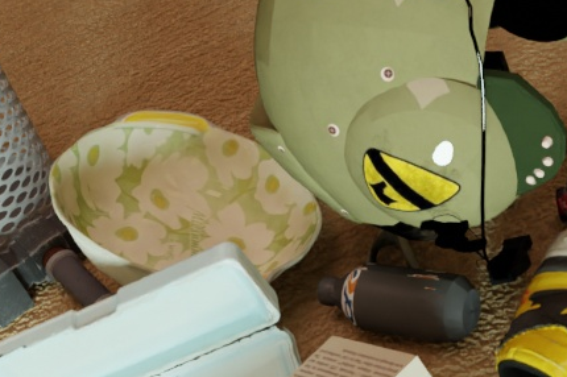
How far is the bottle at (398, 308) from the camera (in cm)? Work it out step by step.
Endpoints: (317, 293), (479, 313)
True span ≈ 10.9 cm
Span in the image = √((479 − 317)² + (313 − 293)²) = 163 px
Focal length ≈ 1210 px
Depth = focal length × true span ÷ span in the image = 1210 × 10.9 ÷ 163 = 80.9 cm
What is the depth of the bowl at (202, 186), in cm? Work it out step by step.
Endpoints: (53, 208), (318, 201)
True span ≈ 18.9 cm
Span in the image = √((318 − 53)² + (208 − 201)²) = 265 px
Depth = focal length × true span ÷ span in the image = 1210 × 18.9 ÷ 265 = 86.3 cm
